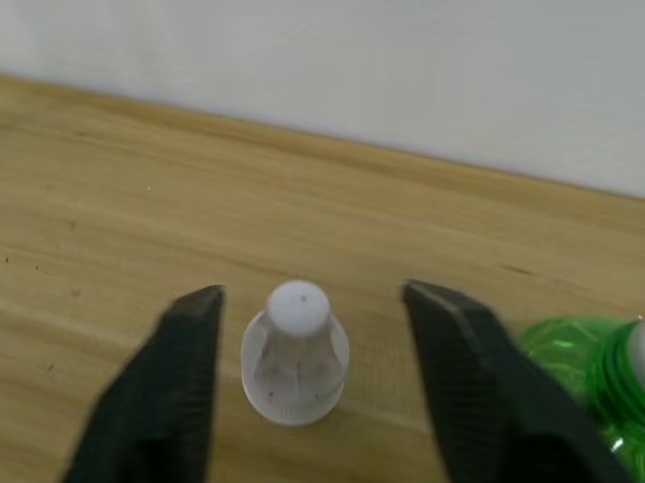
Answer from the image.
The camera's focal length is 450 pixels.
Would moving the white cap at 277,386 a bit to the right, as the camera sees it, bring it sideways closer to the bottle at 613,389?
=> yes
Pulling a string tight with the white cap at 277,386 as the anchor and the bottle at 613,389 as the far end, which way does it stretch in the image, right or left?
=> right
